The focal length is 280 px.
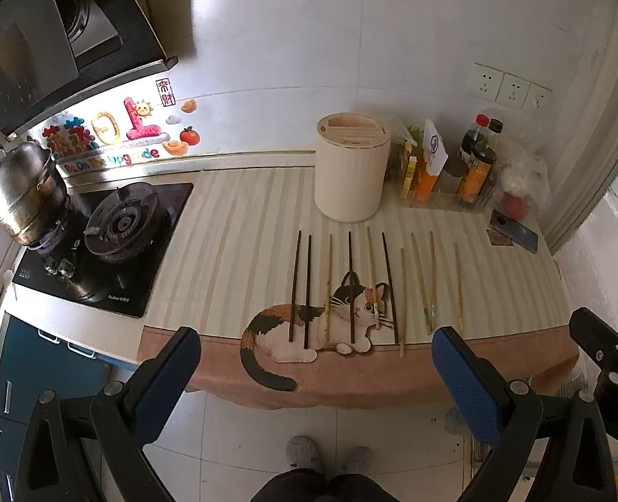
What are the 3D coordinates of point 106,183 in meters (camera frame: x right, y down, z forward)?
(-0.644, -0.210, 0.700)

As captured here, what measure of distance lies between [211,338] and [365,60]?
591 mm

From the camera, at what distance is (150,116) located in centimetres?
55.9

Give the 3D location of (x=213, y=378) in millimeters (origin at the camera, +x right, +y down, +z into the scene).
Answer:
(-154, 205, 399)

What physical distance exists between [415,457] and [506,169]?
3.466ft

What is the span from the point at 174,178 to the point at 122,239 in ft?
0.771

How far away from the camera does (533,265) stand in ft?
1.596

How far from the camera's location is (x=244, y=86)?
1.685ft

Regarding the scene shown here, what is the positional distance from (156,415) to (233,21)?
0.591 m

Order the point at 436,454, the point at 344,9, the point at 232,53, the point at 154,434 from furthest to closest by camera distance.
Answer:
the point at 436,454, the point at 232,53, the point at 344,9, the point at 154,434

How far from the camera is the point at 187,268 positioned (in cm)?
51.8

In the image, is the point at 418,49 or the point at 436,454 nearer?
the point at 418,49

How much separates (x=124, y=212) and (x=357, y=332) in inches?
23.80

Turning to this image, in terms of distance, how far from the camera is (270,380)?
39.8 cm

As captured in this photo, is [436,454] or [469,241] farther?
[436,454]

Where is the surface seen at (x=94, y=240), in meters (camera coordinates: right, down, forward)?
(-0.506, -0.023, 0.517)

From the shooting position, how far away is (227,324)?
451 millimetres

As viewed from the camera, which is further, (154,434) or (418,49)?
(418,49)

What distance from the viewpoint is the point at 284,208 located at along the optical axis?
23.51 inches

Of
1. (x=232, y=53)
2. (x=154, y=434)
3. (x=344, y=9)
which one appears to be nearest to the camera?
(x=154, y=434)

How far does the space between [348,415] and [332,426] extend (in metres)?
0.077

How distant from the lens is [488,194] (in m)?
0.538

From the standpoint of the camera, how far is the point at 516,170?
472 mm
